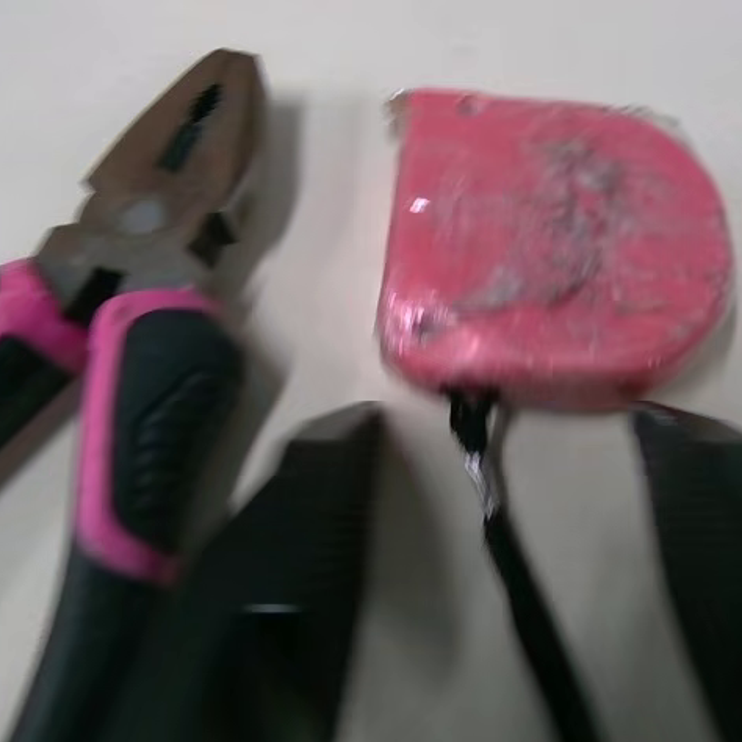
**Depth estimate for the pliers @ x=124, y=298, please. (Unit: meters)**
~0.091 m

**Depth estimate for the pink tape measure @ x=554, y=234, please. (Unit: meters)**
~0.104 m

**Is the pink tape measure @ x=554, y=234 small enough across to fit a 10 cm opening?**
yes

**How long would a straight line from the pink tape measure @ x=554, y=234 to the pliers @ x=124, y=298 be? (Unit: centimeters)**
~6.9 cm

